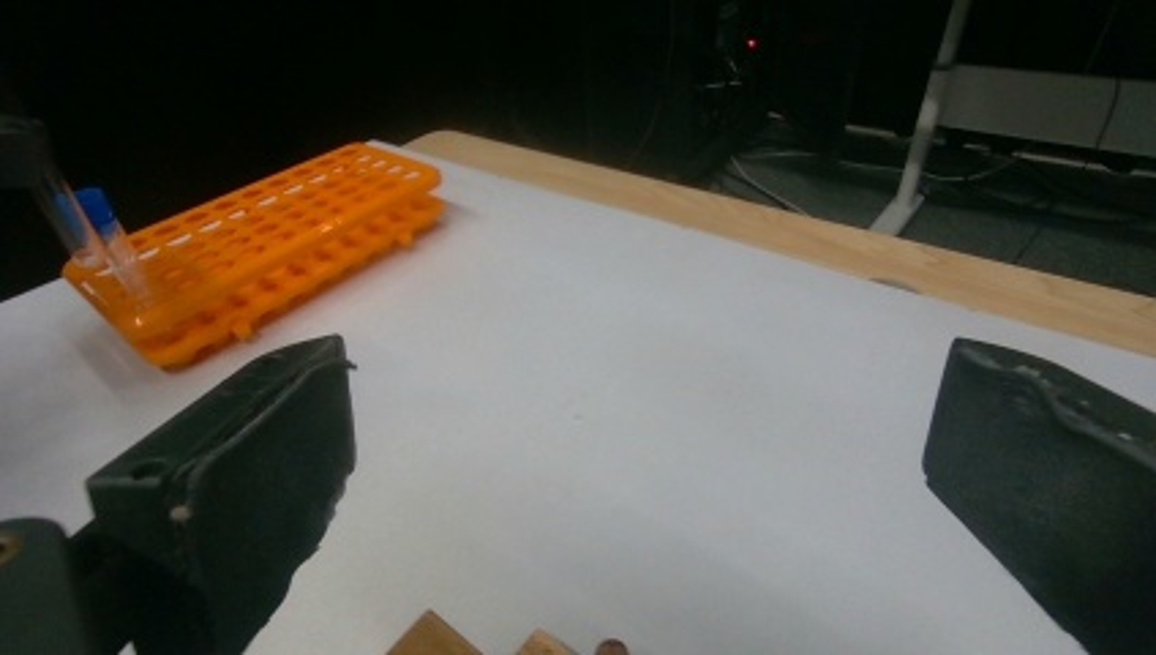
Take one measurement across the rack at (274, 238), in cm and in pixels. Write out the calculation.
True size: about 23.4 cm
Edges: (110, 321), (440, 178)
Size in pixels = sqrt((440 - 110)^2 + (321 - 178)^2) = 360 px
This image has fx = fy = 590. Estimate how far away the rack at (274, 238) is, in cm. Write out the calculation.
Depth = focal length * true size / size in pixels = 590 * 23.4 / 360 = 38.4 cm
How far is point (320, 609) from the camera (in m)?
0.247
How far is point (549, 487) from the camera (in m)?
0.285
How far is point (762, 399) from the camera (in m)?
0.318
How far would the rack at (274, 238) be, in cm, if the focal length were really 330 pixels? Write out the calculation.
Depth = focal length * true size / size in pixels = 330 * 23.4 / 360 = 21.4 cm
